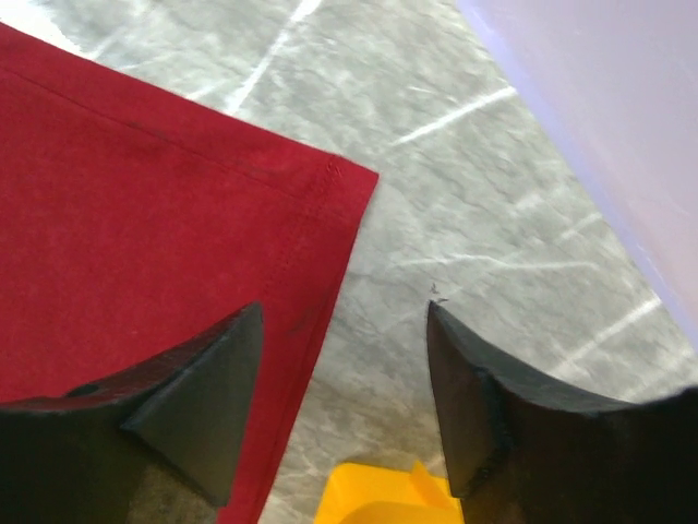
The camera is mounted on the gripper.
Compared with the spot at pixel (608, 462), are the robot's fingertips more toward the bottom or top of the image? Top.
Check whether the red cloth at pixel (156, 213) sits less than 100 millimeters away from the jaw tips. Yes.
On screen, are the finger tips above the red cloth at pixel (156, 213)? No.
